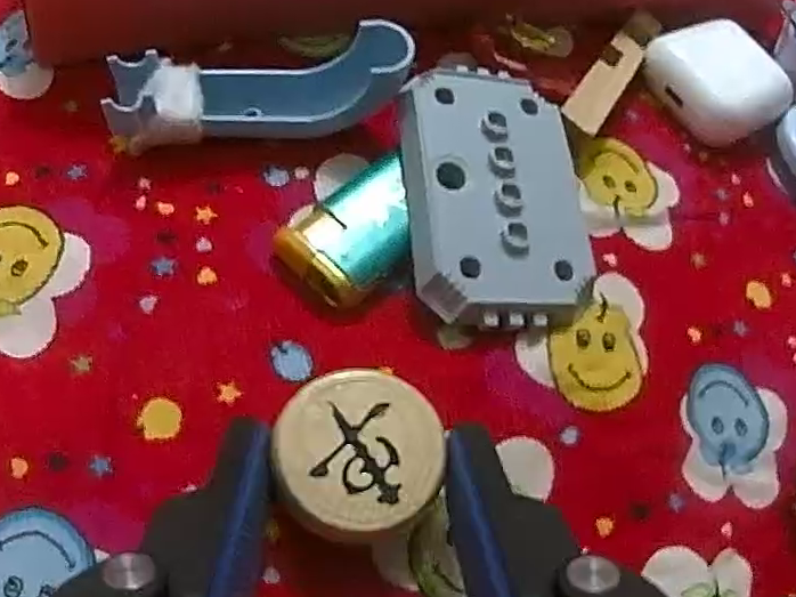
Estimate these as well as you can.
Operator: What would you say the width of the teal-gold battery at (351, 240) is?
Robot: 0.030 m.
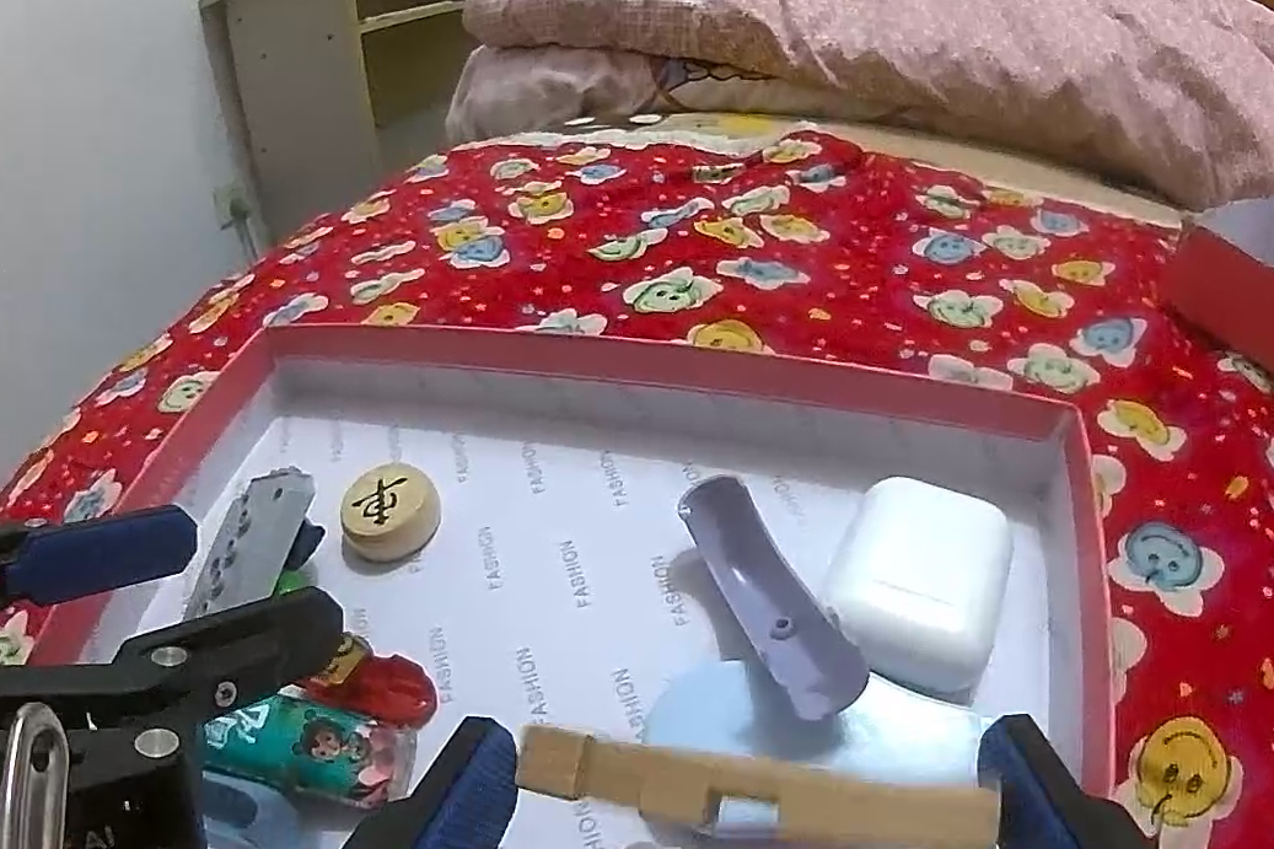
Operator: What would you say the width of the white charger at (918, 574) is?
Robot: 0.041 m.
